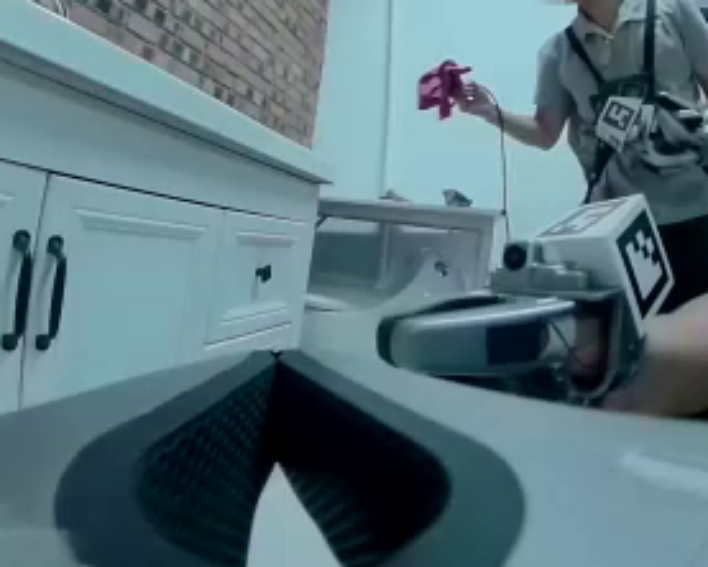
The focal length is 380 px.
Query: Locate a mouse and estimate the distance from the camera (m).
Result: I can't answer that: there isn't a mouse in the photo.
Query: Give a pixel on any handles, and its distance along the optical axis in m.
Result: [21, 292], 0.302m
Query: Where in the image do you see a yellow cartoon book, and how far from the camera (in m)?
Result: I can't find the yellow cartoon book in this picture.
